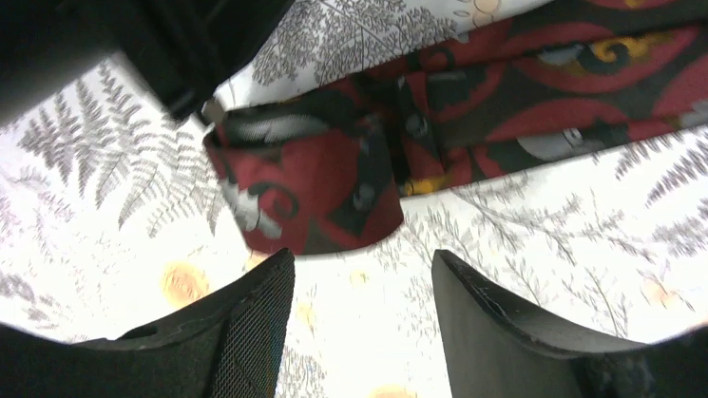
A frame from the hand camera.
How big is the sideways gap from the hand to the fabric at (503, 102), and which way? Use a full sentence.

I need to move sideways to line up with the fabric at (503, 102), and the move is 0.056 m to the right.

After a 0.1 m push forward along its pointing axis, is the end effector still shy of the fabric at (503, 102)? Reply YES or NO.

NO

